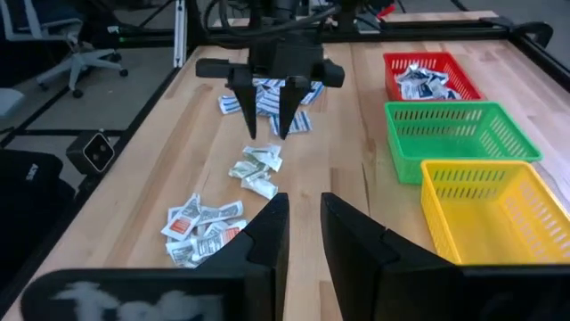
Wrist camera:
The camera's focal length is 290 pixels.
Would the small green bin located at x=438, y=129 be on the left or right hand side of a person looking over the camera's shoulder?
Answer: right
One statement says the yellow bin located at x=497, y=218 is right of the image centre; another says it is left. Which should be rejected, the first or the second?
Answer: the second
